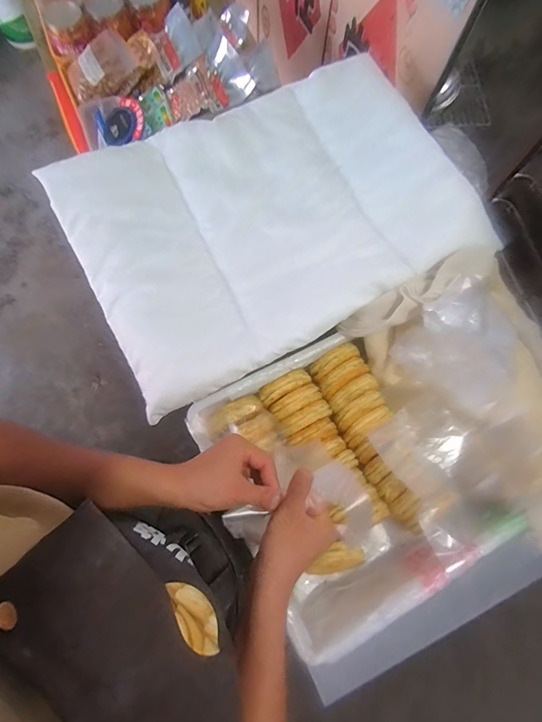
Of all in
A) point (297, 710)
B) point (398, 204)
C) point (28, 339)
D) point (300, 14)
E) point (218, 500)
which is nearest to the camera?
point (218, 500)

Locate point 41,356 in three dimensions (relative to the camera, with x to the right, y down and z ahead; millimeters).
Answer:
(-988, -17, 1617)

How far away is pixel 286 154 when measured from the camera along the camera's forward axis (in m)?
0.708

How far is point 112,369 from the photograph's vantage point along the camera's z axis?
1.570m

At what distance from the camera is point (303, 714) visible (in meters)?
1.368

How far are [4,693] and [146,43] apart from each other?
131.6 centimetres

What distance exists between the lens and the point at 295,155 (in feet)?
2.339

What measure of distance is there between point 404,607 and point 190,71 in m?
1.270

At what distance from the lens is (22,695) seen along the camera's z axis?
18.8 cm

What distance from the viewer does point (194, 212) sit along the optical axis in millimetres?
676

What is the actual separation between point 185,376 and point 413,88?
828 millimetres

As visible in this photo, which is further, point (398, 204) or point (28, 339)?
point (28, 339)

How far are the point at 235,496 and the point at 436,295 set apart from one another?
42.8 centimetres

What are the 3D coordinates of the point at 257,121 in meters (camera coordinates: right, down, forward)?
(-0.025, -0.456, 0.714)

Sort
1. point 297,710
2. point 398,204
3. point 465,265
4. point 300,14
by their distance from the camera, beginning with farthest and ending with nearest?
point 297,710 → point 300,14 → point 398,204 → point 465,265

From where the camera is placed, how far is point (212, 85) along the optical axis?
3.209 feet

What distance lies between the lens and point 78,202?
661mm

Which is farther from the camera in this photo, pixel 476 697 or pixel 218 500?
pixel 476 697

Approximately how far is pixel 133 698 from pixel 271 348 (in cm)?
44.2

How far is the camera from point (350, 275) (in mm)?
636

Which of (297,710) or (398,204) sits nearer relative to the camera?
(398,204)

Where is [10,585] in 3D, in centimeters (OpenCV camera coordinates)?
(-14.5, 12.5, 20.9)

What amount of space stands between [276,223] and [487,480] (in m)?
0.566
